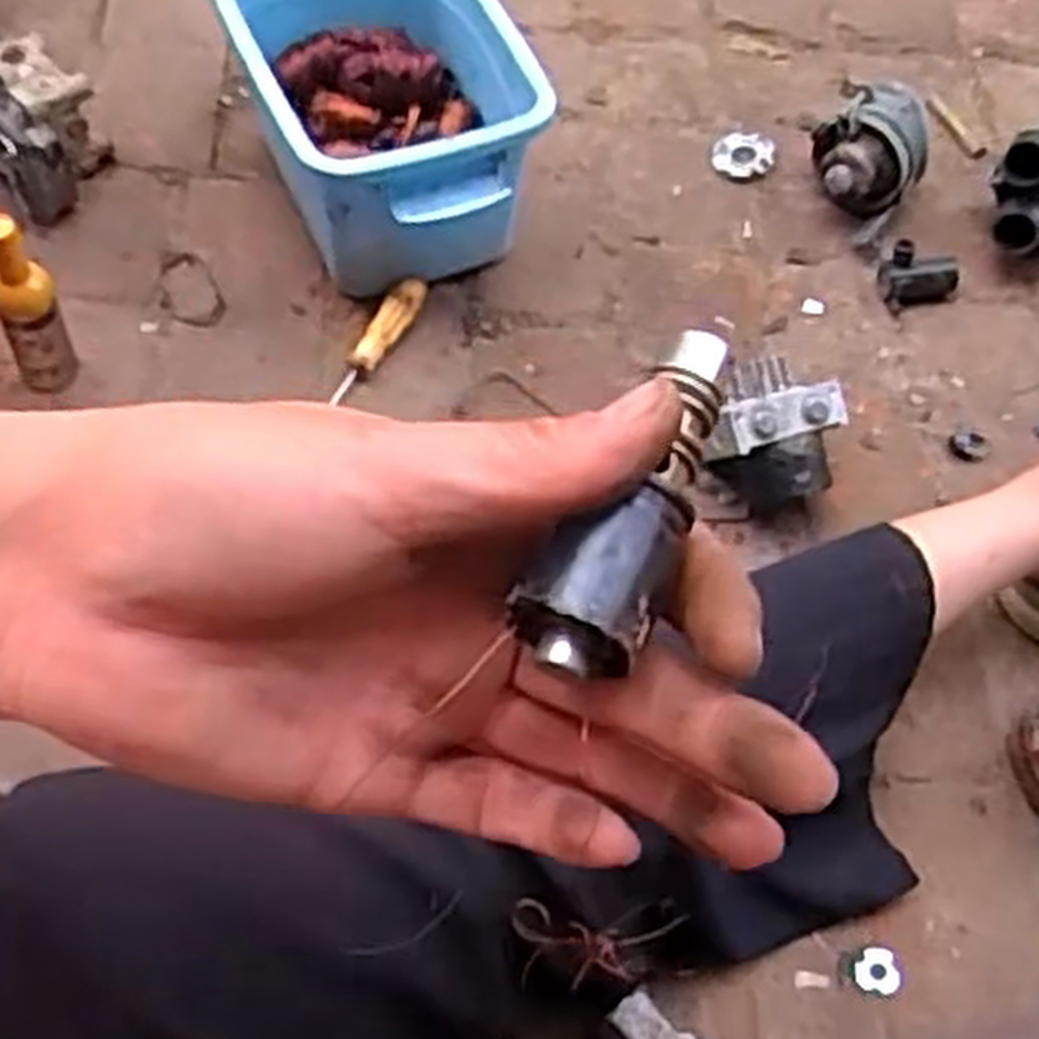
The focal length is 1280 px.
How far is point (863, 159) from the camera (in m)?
1.002
